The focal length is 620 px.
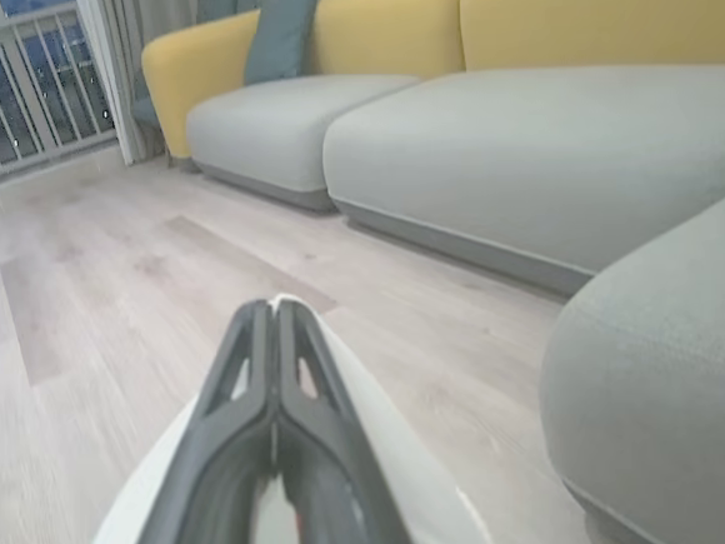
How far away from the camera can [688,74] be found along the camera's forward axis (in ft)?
4.50

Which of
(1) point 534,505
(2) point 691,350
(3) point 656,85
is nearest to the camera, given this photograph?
(2) point 691,350

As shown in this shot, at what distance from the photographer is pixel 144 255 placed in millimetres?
2170

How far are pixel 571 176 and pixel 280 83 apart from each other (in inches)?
70.48

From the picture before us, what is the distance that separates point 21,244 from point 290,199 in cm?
133.5

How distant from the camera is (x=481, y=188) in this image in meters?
1.38

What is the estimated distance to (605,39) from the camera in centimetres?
167.2

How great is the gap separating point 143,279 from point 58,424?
746 mm

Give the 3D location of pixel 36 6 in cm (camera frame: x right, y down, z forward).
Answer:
(-205.4, -167.7, 356.6)

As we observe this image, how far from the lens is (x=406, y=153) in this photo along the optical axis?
1.57m

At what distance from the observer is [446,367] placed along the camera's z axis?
123.2cm

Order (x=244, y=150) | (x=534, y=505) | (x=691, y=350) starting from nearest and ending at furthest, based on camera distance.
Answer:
(x=691, y=350) < (x=534, y=505) < (x=244, y=150)

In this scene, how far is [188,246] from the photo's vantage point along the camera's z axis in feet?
7.07

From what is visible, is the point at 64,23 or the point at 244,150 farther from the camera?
the point at 64,23

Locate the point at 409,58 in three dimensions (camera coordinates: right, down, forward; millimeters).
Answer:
(169, -808, 2310)

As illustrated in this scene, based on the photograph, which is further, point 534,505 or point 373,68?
point 373,68

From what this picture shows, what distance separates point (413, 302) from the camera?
1.49 meters

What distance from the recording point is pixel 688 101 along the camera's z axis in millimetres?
1203

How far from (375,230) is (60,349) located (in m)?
0.99

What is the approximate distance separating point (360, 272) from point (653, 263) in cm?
103.6

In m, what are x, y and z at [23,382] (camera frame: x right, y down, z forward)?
(-0.872, 0.285, 1.489)

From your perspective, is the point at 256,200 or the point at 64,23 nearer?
the point at 256,200

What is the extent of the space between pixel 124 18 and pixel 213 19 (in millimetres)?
557
